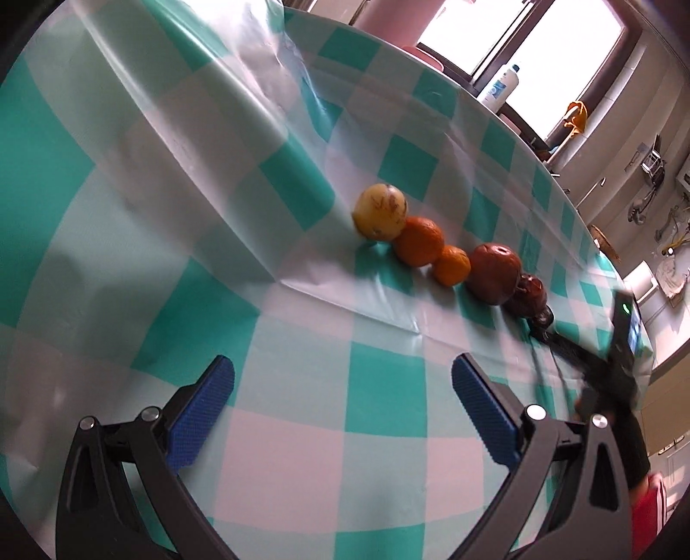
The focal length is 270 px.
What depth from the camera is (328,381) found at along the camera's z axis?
0.137 metres

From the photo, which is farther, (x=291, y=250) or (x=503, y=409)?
(x=291, y=250)

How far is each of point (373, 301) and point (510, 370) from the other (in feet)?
0.547

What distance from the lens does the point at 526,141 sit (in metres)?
0.796

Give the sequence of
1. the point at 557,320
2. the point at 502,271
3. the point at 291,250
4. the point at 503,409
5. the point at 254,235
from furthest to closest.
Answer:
the point at 557,320, the point at 502,271, the point at 291,250, the point at 254,235, the point at 503,409

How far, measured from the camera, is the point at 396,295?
204 millimetres

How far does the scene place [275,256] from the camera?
0.149 m

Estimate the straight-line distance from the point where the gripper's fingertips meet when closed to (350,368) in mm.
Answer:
22

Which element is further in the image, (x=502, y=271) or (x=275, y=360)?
(x=502, y=271)

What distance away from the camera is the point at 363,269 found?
204 mm

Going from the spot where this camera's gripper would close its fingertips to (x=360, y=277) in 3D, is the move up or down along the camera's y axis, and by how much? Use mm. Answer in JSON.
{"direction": "up", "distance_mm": 40}

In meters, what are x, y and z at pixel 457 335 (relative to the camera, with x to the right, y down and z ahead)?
(0.097, 0.044, 0.210)

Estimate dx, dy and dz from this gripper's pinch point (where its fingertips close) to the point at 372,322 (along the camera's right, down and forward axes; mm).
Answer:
(19, -9, 45)

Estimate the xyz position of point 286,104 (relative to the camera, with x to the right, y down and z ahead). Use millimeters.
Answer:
(-39, -122, 148)

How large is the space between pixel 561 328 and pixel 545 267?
0.325ft

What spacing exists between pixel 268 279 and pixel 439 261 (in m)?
0.153

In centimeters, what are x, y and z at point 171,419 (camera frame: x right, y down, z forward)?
(-5.3, 4.2, 6.1)

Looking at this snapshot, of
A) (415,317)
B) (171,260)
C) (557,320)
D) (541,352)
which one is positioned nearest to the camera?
(171,260)

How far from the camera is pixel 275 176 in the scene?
0.124 metres

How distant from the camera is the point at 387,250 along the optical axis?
23.6cm

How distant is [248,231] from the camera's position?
124 mm

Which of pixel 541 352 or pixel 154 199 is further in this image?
pixel 541 352

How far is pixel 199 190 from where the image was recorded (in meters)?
0.090

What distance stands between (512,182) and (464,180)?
0.318 feet

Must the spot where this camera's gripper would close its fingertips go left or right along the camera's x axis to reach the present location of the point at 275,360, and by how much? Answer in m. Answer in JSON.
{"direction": "left", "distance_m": 0.035}

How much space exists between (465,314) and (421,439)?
0.447 feet
